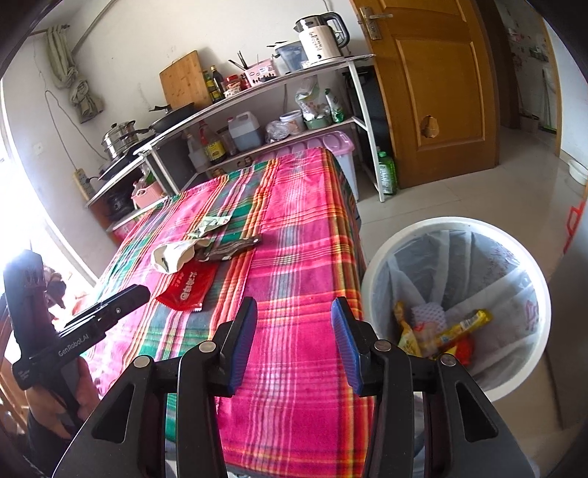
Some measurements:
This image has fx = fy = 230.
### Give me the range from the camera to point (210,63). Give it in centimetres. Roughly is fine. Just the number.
95

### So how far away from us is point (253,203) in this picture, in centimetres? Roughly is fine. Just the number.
39

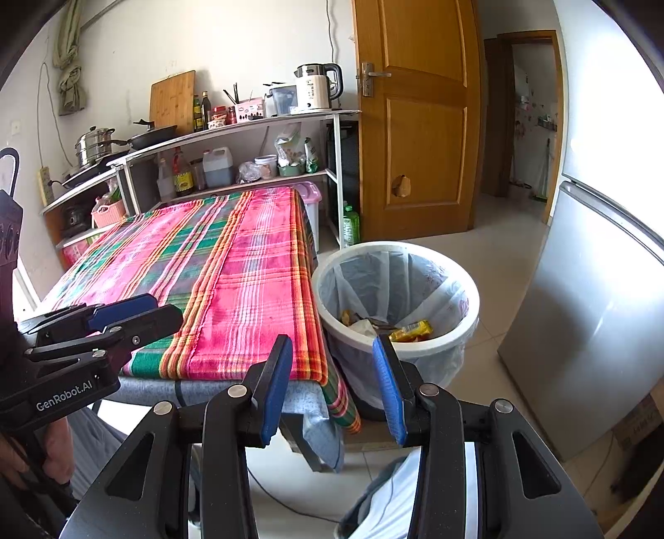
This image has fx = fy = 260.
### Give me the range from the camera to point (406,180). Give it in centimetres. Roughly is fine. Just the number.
125

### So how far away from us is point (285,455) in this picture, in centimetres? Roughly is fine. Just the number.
53

